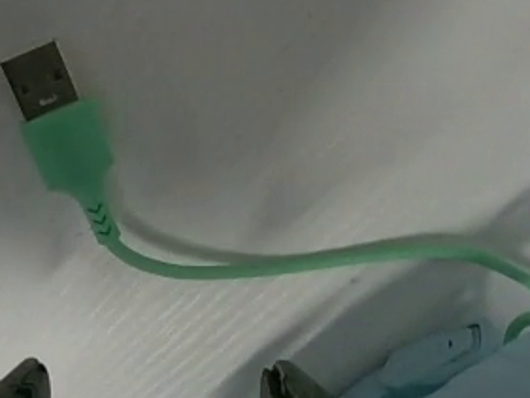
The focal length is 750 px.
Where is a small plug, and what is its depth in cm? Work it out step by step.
Pixel: (38, 78)
Endpoints: (27, 51), (53, 110)
Span in the image = sqrt((53 - 27)**2 + (110 - 51)**2) = 64 px
True span ~ 1.2 cm
Depth = focal length * true span / span in the image = 750 * 1.2 / 64 = 14.1 cm
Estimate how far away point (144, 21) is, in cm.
13.9
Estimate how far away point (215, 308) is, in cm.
18.0
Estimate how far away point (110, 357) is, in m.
0.184
